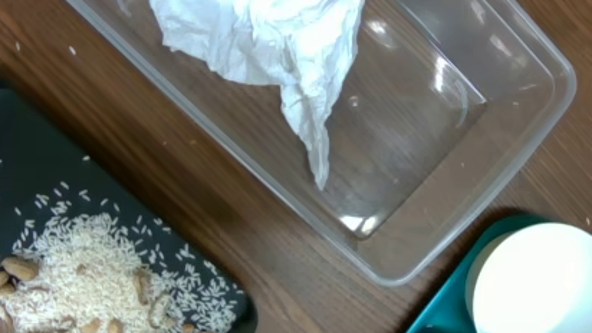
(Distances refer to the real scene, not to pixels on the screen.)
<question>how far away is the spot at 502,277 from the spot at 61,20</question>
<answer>Around 385 millimetres</answer>
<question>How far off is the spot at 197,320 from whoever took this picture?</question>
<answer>Around 365 millimetres</answer>
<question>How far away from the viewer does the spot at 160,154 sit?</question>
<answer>Around 370 millimetres</answer>
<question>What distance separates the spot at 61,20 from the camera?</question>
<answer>Around 368 millimetres</answer>
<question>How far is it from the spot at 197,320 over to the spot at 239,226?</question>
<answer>Around 81 millimetres</answer>
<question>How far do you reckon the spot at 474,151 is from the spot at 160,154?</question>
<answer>Around 252 millimetres</answer>
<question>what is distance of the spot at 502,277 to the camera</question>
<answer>Around 343 millimetres</answer>
